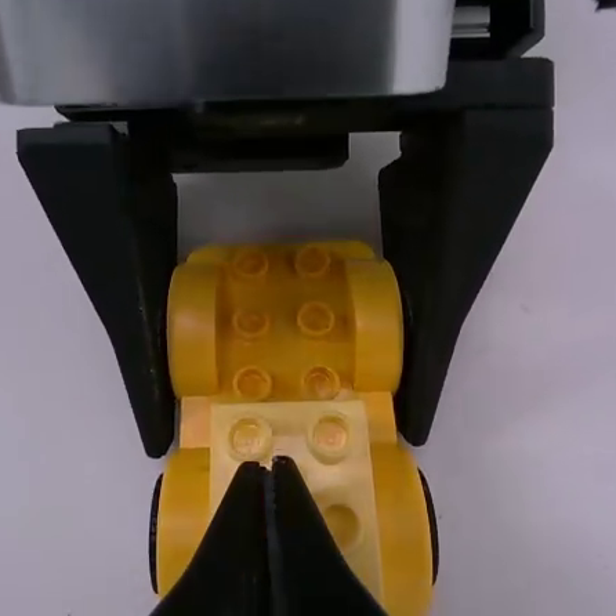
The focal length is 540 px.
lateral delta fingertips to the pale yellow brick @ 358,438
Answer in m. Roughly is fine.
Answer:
0.02 metres right
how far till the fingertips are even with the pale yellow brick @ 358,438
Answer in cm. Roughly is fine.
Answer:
~2 centimetres
